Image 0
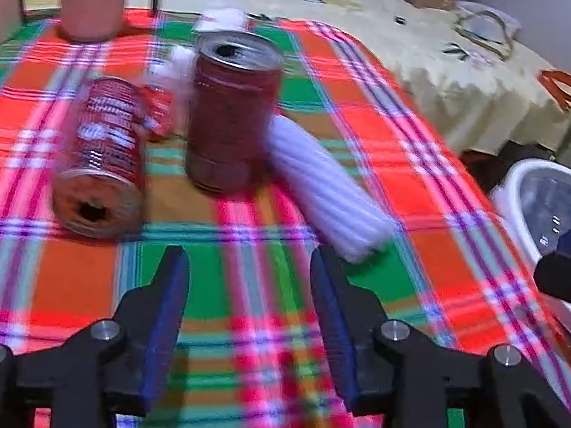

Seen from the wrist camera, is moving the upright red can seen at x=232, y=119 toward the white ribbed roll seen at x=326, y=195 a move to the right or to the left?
Right.
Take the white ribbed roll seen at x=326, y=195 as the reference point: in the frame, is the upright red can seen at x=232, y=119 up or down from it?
Up.
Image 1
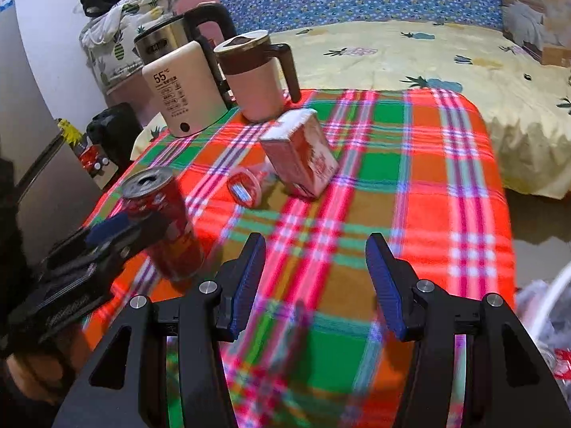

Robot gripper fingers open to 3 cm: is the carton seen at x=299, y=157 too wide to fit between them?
Yes.
